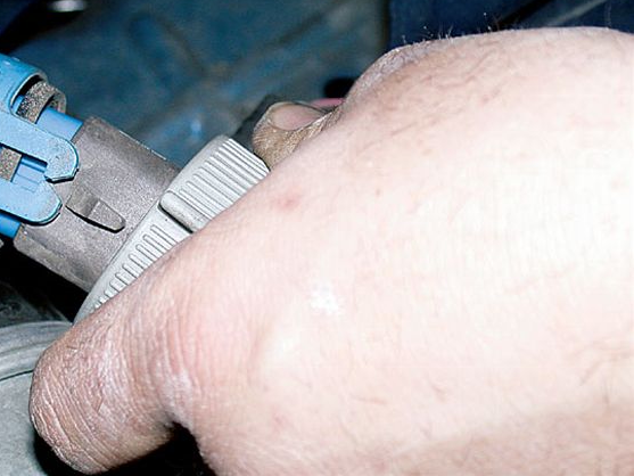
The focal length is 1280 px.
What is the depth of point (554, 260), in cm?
15.1
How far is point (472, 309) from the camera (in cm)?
15.4
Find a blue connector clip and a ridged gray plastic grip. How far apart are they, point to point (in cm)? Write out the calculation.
Blue connector clip: at (11, 138), depth ≈ 19.9 cm
Ridged gray plastic grip: at (181, 213), depth ≈ 19.1 cm
Difference across the image ≈ 2.9 cm
Depth difference = 19.9 - 19.1 = 0.8 cm
Straight-line distance = √(difference across the image² + depth difference²) = √(2.9² + 0.8²) = 3.0 cm
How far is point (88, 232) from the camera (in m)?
0.201
